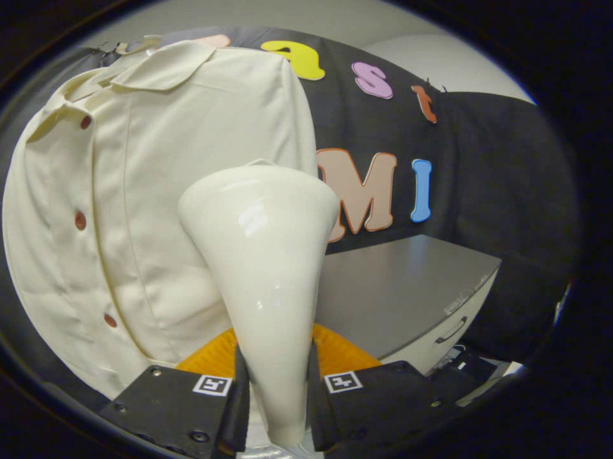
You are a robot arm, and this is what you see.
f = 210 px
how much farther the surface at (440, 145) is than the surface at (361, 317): 55cm.
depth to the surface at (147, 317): 12cm.
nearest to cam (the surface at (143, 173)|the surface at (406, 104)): The surface at (143, 173).
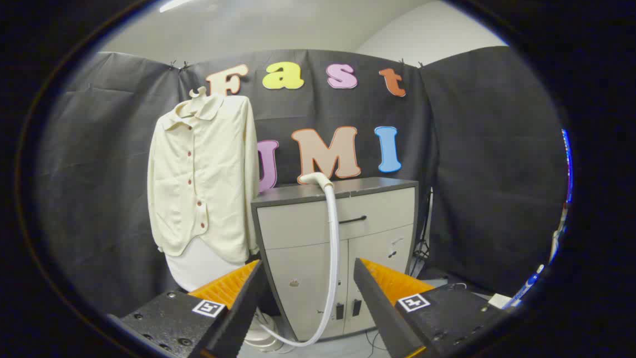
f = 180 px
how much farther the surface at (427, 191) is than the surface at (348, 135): 15cm.
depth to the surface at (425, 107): 101cm.
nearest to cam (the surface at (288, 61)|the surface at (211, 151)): The surface at (211, 151).
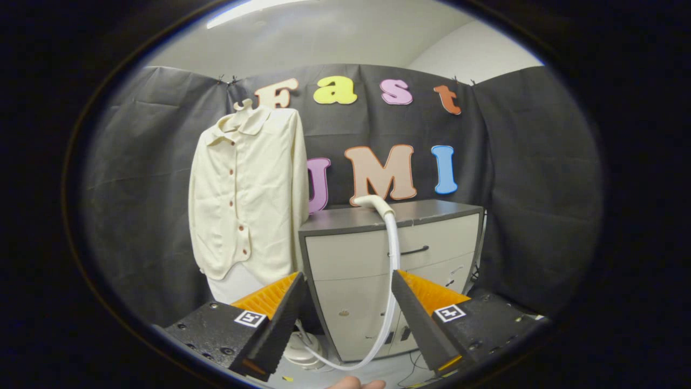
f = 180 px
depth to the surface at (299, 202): 46cm.
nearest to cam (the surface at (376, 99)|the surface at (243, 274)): The surface at (243, 274).
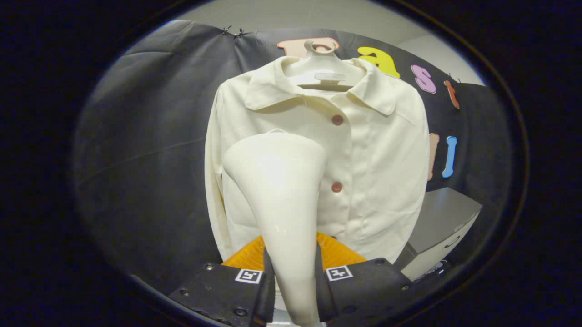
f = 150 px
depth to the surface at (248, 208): 22cm.
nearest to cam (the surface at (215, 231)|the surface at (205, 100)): The surface at (215, 231).
